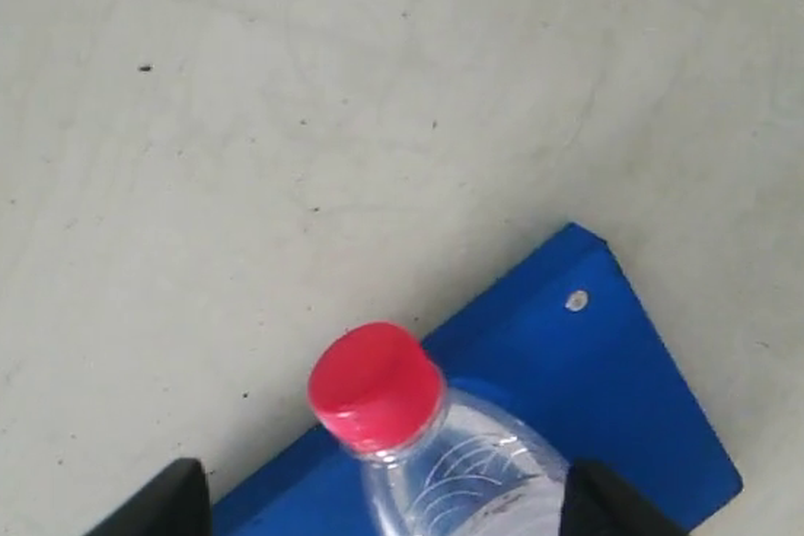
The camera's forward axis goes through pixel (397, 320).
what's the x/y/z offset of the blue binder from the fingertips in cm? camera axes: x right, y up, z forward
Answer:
(6.9, 0.5, 13.8)
